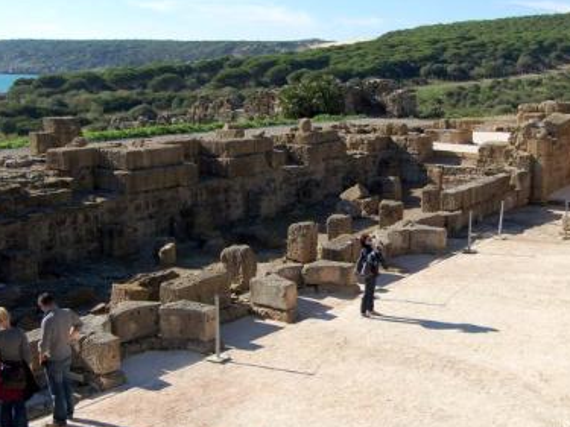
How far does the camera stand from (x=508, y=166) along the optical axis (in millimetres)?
21560

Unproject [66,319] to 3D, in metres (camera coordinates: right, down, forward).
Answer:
(-2.18, 1.07, 8.46)

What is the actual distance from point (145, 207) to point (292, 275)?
788 centimetres

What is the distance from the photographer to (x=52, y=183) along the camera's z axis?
18.7 metres

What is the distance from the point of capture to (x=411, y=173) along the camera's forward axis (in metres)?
25.6

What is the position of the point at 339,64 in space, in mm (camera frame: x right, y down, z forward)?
(4904, -13265, 73448)

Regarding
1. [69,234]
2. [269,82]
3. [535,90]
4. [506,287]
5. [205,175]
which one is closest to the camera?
[506,287]

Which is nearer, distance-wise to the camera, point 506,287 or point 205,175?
point 506,287

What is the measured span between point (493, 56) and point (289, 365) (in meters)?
71.3

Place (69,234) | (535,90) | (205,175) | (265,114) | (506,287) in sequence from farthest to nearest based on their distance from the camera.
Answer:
(535,90) → (265,114) → (205,175) → (69,234) → (506,287)

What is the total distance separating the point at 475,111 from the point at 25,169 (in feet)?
107

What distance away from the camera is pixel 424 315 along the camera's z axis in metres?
11.4

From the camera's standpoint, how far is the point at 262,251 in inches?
785

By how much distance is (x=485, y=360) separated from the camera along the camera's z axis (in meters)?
9.55

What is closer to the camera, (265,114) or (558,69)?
(265,114)

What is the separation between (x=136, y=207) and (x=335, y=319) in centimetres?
921

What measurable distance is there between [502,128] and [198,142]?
1414cm

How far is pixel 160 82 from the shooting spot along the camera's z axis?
68.5 metres

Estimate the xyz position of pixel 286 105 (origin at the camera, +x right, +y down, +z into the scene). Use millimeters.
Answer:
(98, -5163, 39674)

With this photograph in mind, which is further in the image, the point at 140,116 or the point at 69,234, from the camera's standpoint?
the point at 140,116

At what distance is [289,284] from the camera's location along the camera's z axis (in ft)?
37.7

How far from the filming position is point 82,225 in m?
18.6

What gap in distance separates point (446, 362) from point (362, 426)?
196 centimetres
